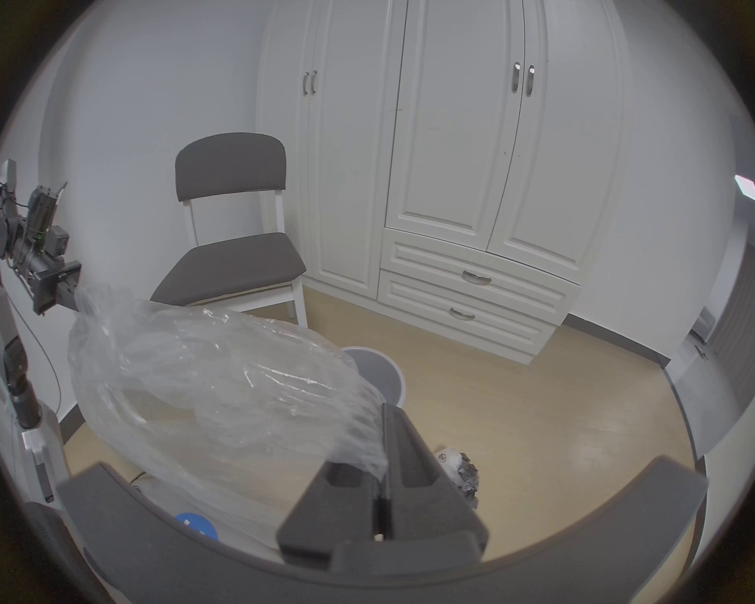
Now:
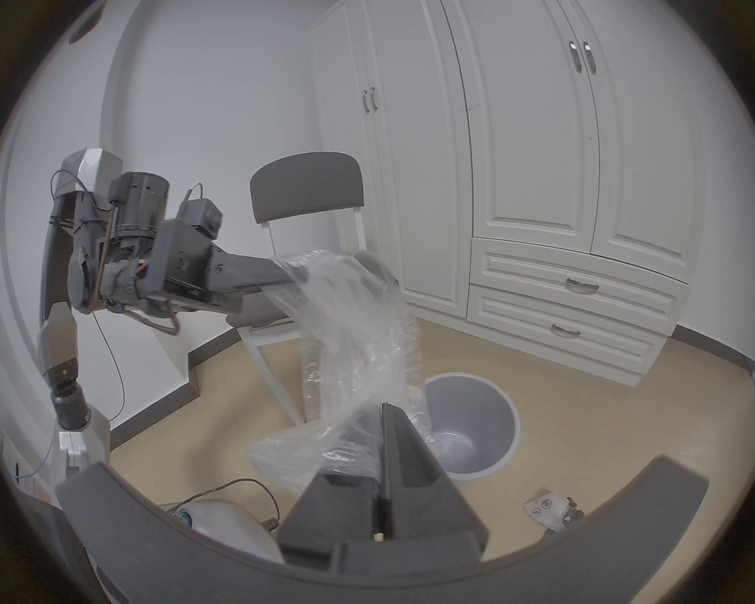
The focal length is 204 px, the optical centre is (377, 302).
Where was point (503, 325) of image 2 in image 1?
[408, 307]
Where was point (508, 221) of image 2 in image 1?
[416, 217]
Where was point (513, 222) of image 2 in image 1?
[421, 218]
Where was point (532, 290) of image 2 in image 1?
[433, 278]
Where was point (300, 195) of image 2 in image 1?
[224, 175]
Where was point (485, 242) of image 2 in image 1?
[395, 233]
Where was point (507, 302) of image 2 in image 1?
[412, 287]
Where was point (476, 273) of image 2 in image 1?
[386, 259]
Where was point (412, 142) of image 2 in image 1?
[341, 132]
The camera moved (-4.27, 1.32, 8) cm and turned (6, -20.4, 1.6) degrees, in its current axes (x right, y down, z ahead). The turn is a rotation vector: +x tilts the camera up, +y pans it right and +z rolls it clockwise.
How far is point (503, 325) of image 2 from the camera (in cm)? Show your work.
Match in image 1: (408, 307)
Lens distortion: too large to triangulate
Depth ≈ 74.7 cm
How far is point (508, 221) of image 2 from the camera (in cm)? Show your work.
Match in image 1: (416, 217)
Lens distortion: too large to triangulate
Depth ≈ 57.5 cm
